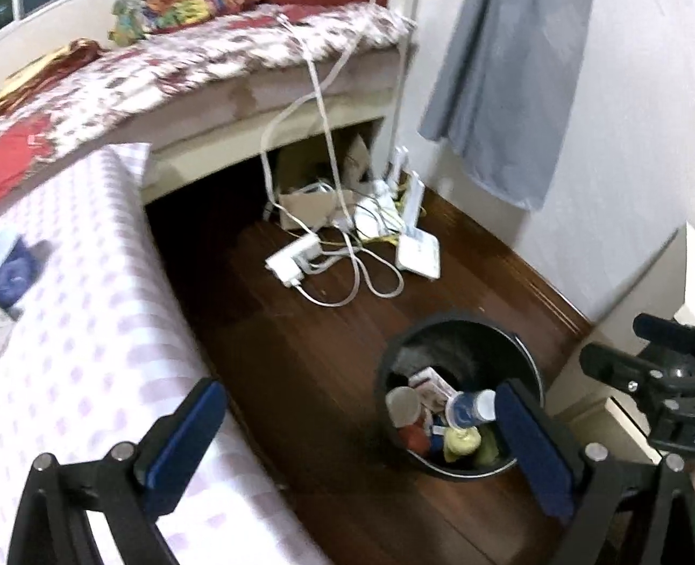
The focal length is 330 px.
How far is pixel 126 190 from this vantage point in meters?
0.34

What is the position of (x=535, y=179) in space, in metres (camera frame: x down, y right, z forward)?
(-0.179, 0.321, 0.479)

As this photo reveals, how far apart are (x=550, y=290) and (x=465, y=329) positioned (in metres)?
0.44

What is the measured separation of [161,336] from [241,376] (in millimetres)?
459

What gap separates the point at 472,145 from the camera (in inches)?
21.30

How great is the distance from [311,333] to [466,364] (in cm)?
33.1

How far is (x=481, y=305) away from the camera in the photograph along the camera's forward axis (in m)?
0.78

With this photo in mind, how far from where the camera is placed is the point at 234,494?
0.474ft

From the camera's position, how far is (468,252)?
86.5cm

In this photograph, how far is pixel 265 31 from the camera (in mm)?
511

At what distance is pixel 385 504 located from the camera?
489 mm

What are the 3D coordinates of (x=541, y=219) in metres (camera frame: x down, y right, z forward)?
(-0.153, 0.460, 0.676)

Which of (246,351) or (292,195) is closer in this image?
(246,351)

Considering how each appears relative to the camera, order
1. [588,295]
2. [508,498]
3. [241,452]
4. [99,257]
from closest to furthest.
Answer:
[241,452], [99,257], [508,498], [588,295]

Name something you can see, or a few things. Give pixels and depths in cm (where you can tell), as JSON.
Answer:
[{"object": "router", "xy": [420, 254], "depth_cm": 81.1}, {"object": "grey cloth", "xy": [504, 56], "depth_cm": 39.5}, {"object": "black round trash bin", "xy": [520, 352], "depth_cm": 42.4}, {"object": "cardboard box", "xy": [306, 202], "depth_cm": 82.6}, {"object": "checked tablecloth table", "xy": [71, 352]}, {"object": "power strip", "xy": [292, 261], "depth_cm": 75.6}]

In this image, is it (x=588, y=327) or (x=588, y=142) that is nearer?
(x=588, y=142)

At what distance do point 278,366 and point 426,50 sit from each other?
835 mm

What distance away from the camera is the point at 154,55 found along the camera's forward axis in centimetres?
50.4
